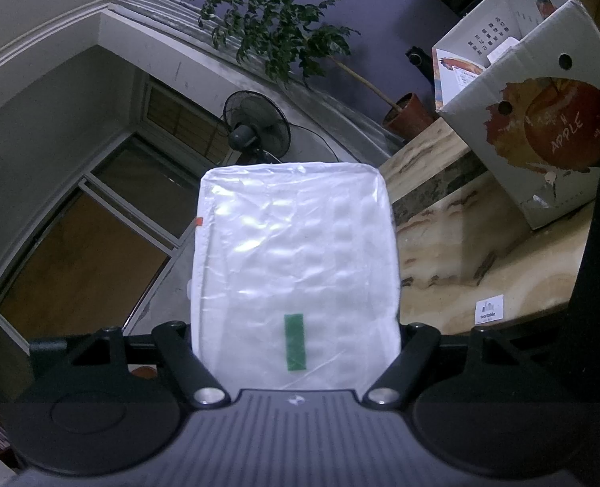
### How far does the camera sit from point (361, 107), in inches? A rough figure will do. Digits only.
67

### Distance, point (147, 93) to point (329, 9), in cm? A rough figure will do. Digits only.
214

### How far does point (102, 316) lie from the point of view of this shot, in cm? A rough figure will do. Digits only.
211

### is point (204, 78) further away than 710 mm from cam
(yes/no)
Yes

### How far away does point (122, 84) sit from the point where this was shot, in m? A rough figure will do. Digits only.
2.32

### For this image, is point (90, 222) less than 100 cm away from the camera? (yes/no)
No

